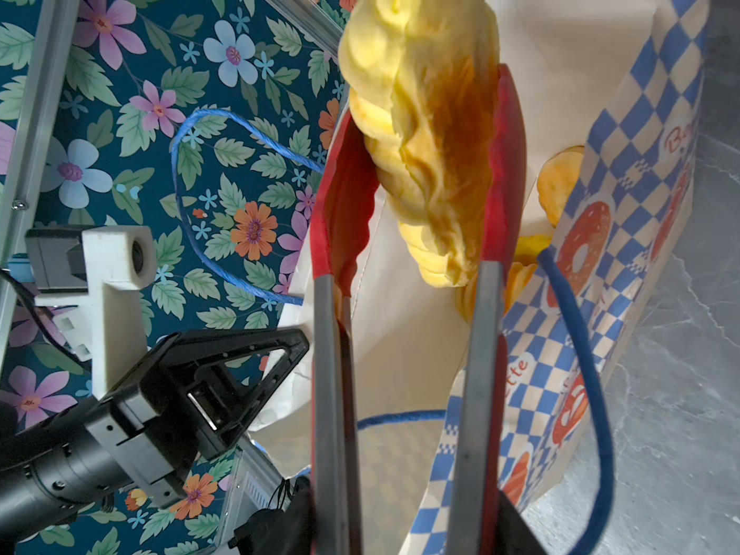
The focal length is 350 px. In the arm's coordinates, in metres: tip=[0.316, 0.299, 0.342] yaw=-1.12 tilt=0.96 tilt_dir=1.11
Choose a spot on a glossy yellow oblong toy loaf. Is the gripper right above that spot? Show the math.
Glossy yellow oblong toy loaf: at (418, 49)
Going straight down, the gripper lands at: (395, 507)
Offset right in the image ≈ 0.016 m
Offset up in the image ≈ 0.122 m
Image right, in the arm's axes = (cos(yaw), sin(yaw)) = (cos(-1.12), sin(-1.12)) = (0.436, -0.900)
Image up, in the arm's axes = (-sin(yaw), cos(yaw)) = (0.900, 0.436)
Move = offset right × image right + offset up × image up = 0.016 × (0.436, -0.900) + 0.122 × (0.900, 0.436) = (0.117, 0.039) m
Target = tip + move = (0.316, 0.299) + (0.117, 0.039) = (0.433, 0.338) m
Length of the move = √(0.117² + 0.039²) = 0.123 m
Lined up (within 0.02 m)? 0.123 ≥ 0.02, so no
